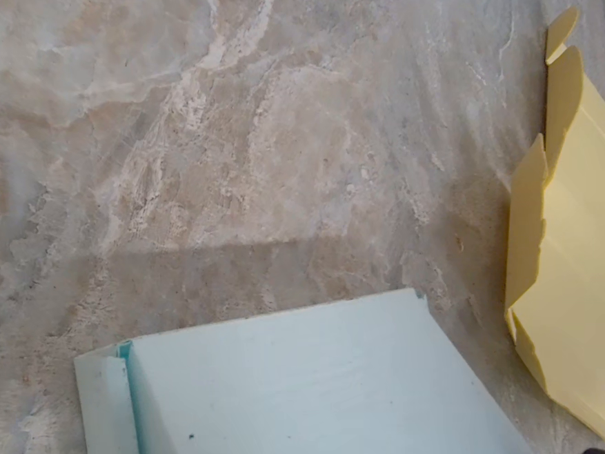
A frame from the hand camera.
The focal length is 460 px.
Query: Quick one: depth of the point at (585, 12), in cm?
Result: 58.8 cm.
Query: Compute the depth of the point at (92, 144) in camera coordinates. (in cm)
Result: 17.7 cm.
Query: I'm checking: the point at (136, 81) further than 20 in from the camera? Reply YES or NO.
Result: NO.
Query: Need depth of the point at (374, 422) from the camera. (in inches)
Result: 6.3 in.
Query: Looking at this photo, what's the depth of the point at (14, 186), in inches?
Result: 5.9 in.
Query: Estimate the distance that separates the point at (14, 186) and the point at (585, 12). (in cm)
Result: 58.7 cm.
